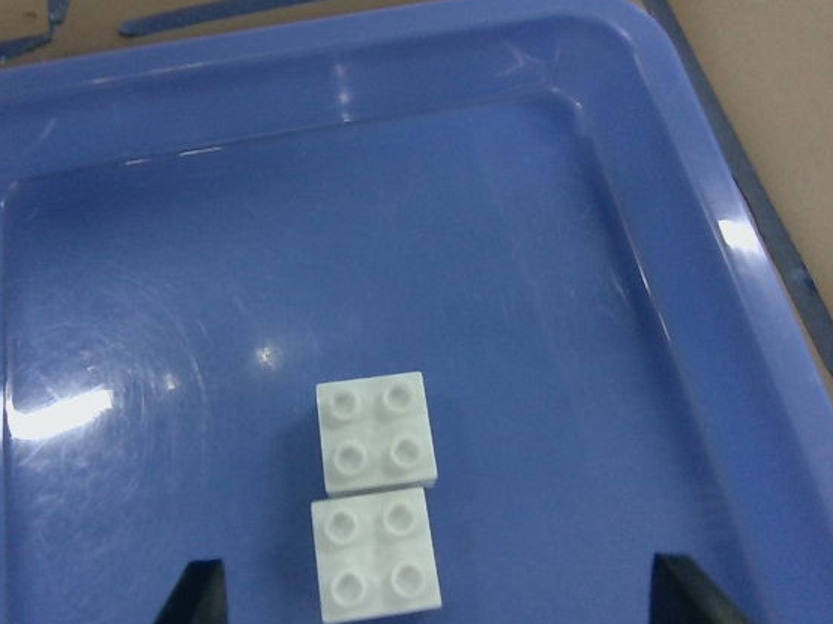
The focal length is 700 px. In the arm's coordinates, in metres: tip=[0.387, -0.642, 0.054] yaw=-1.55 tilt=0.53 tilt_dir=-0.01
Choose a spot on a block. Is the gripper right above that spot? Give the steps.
Block: at (371, 539)
Where the gripper would land: (426, 582)
Gap right in the picture ≈ -0.015 m
Gap up in the picture ≈ 0.011 m
Picture right, in the arm's axes = (cos(yaw), sin(yaw)) = (cos(-1.55), sin(-1.55)) = (0.021, -1.000)
Picture up, in the arm's axes = (-sin(yaw), cos(yaw)) = (1.000, 0.021)
Move = gap right · picture right + gap up · picture up = -0.015 · (0.021, -1.000) + 0.011 · (1.000, 0.021) = (0.011, 0.015) m
Goal = tip + move = (0.387, -0.642) + (0.011, 0.015) = (0.398, -0.627) m
Length of the move = √(0.011² + 0.015²) = 0.019 m
Lined up (within 0.02 m)? 0.019 < 0.02, so yes
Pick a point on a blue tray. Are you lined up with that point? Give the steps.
Blue tray: at (475, 191)
Where the gripper would land: (426, 582)
Gap right in the picture ≈ 0.024 m
Gap up in the picture ≈ 0.135 m
Picture right, in the arm's axes = (cos(yaw), sin(yaw)) = (cos(-1.55), sin(-1.55)) = (0.021, -1.000)
Picture up, in the arm's axes = (-sin(yaw), cos(yaw)) = (1.000, 0.021)
Move = gap right · picture right + gap up · picture up = 0.024 · (0.021, -1.000) + 0.135 · (1.000, 0.021) = (0.136, -0.021) m
Goal = tip + move = (0.387, -0.642) + (0.136, -0.021) = (0.523, -0.663) m
Length of the move = √(0.136² + (-0.021)²) = 0.138 m
Lined up (within 0.02 m)? 0.138 ≥ 0.02, so no
